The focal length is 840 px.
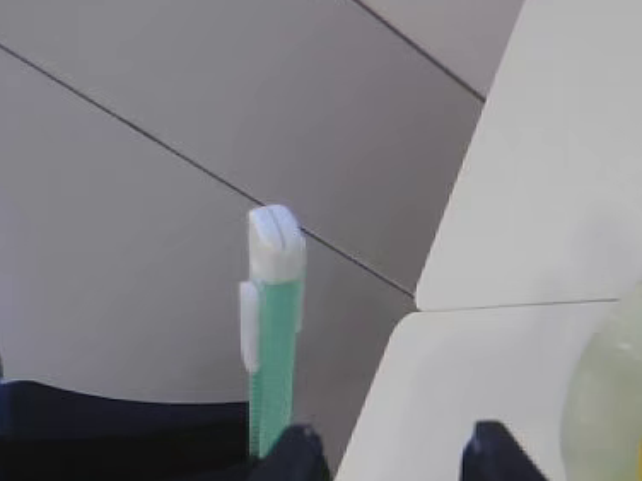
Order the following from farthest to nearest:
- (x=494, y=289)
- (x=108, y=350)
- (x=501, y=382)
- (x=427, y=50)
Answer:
(x=427, y=50) > (x=108, y=350) > (x=494, y=289) > (x=501, y=382)

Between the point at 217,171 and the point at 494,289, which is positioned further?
the point at 217,171

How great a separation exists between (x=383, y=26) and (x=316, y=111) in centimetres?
19.9

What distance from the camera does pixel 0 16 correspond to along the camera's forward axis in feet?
3.746

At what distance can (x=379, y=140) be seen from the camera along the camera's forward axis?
142.2cm

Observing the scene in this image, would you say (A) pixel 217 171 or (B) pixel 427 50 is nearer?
(A) pixel 217 171

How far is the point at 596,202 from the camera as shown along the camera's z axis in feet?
2.381

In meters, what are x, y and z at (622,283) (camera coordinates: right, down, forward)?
(0.239, 0.034, 0.648)

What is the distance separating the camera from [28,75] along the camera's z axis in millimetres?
1149

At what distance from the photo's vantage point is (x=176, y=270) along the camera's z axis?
4.072ft

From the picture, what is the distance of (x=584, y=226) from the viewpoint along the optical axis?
0.723 m

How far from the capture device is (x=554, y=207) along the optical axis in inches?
30.46

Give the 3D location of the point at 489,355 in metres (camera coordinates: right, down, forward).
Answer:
(0.151, 0.104, 0.740)

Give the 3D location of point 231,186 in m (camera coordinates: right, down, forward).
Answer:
(-0.134, -0.081, 1.284)

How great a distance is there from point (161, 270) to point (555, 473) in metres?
0.758

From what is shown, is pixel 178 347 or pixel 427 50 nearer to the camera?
pixel 178 347

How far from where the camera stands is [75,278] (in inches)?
46.44

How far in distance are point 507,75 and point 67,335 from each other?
0.678 meters

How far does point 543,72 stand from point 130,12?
23.81 inches

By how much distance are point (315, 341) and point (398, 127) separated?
0.394m

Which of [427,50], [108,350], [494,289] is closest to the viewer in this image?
[494,289]

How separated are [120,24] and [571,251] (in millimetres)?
761

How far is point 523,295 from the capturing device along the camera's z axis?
0.744 metres
